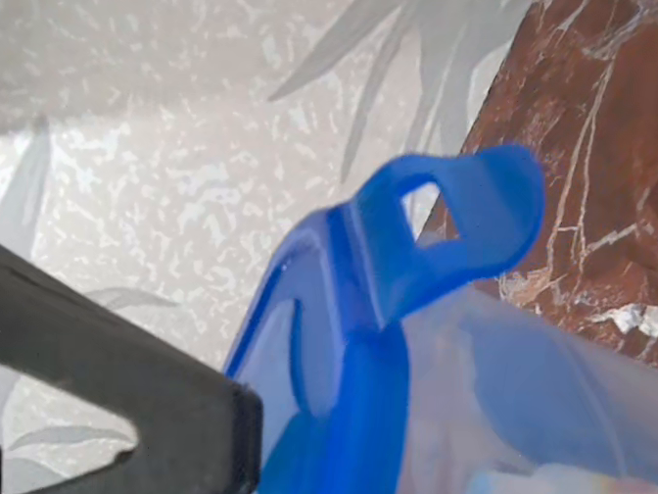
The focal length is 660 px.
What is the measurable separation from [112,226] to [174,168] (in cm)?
6.1

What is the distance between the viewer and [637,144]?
0.894 ft

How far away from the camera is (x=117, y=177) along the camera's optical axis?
1.548ft

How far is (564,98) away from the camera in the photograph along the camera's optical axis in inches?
13.18

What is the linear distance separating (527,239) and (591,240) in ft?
0.684

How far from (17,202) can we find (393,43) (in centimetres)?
27.5

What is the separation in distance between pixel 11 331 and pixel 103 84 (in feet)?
1.275

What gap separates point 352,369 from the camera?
0.085 metres

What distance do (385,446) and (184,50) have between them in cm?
40.6

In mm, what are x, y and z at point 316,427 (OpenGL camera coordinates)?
(-2, -24, -88)

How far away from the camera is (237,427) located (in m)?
0.090

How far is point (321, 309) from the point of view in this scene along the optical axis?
0.099 meters

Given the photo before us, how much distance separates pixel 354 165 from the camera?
19.33 inches

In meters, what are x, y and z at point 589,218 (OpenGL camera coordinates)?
(0.111, 0.009, -0.284)

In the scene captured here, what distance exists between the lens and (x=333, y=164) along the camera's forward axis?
48.8cm

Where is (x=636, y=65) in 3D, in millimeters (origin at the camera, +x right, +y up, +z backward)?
(130, 68, -291)

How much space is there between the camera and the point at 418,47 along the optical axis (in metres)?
0.469
